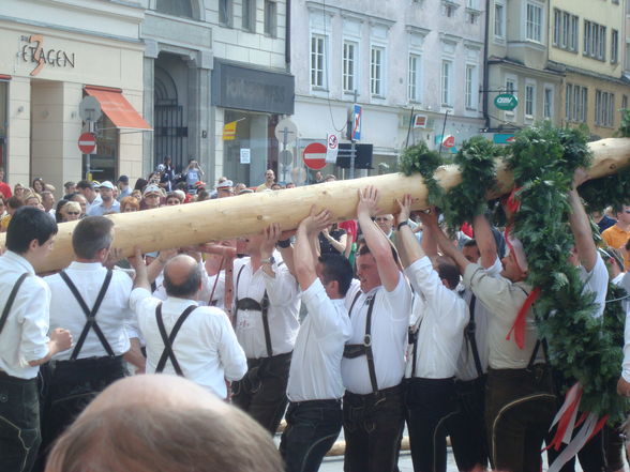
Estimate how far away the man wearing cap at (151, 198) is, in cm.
1184.4
